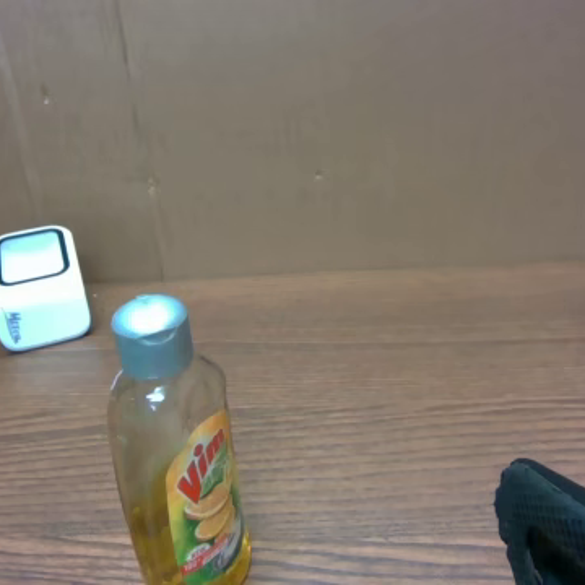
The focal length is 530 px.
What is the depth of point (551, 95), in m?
0.528
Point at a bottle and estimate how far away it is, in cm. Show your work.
Pixel: (166, 405)
Edges: (113, 452), (230, 434)
Size in the image = √((230 - 113)² + (452 - 434)²) = 118 px
True size ≈ 5.1 cm
Distance = focal length × true size / size in the image = 530 × 5.1 / 118 = 22.9 cm
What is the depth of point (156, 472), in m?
0.222
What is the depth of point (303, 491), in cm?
33.2
